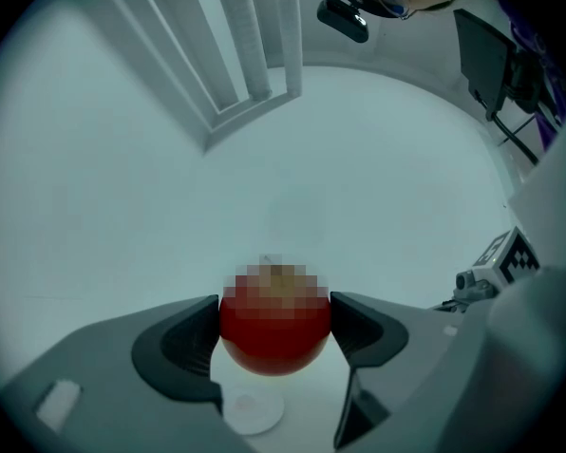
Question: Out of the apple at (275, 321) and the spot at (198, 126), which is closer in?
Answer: The apple at (275, 321)

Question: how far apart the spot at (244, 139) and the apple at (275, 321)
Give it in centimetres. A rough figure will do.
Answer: 81 cm

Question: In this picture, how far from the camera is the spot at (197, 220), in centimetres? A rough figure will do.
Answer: 59 cm

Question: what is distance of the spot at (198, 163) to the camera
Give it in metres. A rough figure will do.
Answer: 0.63 m

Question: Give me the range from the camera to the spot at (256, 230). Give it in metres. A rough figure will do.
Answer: 0.56 m

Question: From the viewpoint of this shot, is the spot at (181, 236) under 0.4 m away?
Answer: No

